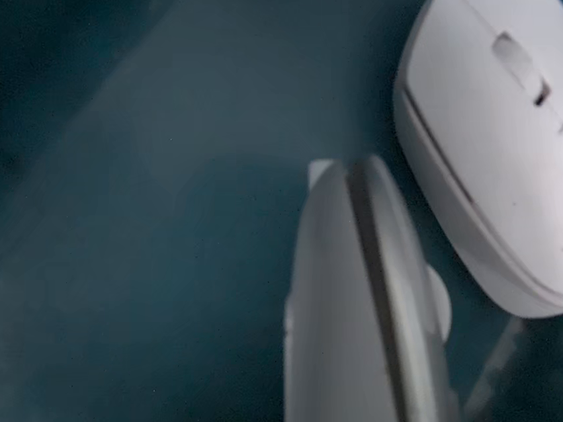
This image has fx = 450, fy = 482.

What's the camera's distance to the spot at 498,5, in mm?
about 87 mm
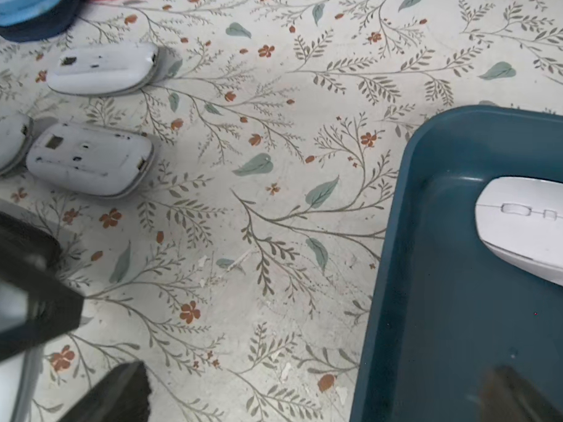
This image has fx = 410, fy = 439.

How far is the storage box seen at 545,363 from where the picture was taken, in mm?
about 242 mm
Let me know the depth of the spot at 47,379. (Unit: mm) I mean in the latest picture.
about 306 mm
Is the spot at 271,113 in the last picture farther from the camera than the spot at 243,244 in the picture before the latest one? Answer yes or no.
yes
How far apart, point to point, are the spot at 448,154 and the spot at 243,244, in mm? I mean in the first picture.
about 47 mm
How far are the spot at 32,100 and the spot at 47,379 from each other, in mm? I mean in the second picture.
about 262 mm
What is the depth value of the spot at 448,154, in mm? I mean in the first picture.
about 90 mm
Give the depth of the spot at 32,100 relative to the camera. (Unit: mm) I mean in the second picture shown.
about 432 mm
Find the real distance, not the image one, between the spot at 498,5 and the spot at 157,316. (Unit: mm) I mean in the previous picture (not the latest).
about 91 mm
